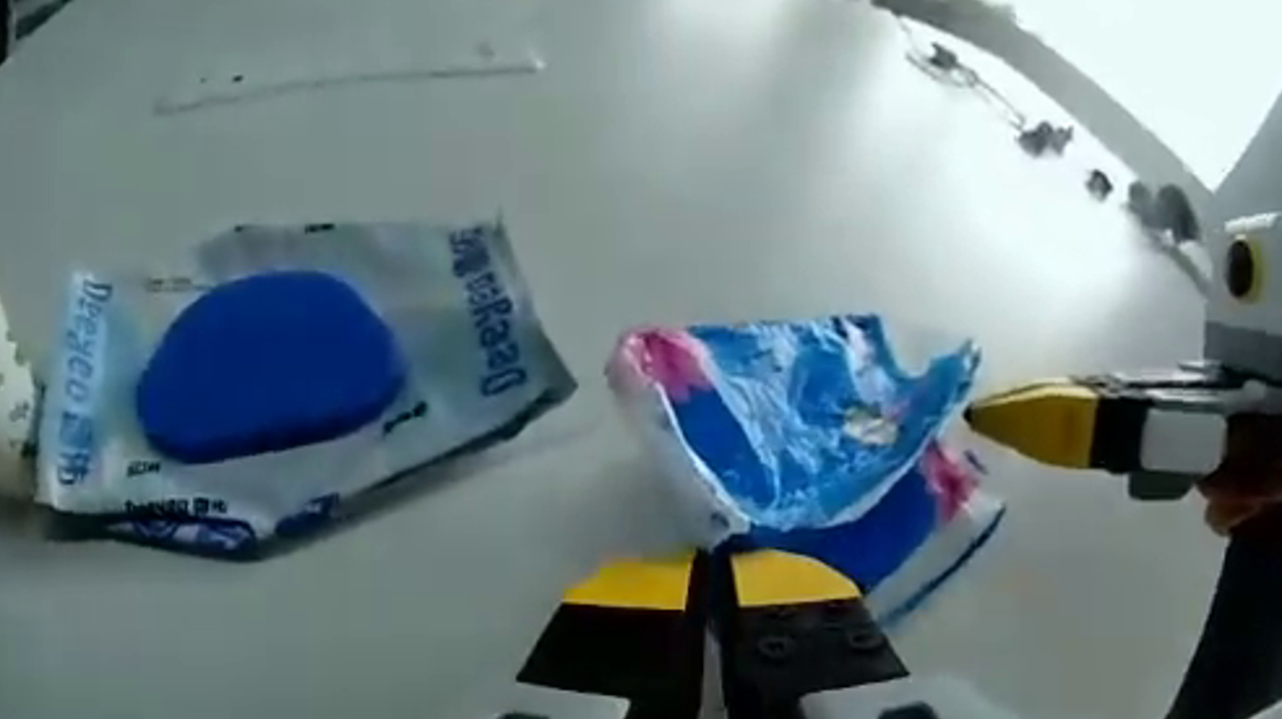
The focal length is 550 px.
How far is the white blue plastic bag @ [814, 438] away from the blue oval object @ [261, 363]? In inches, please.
7.4in
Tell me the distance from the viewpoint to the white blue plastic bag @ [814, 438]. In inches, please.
6.1in or so.
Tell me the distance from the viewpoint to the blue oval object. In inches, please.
Roughly 5.9in.
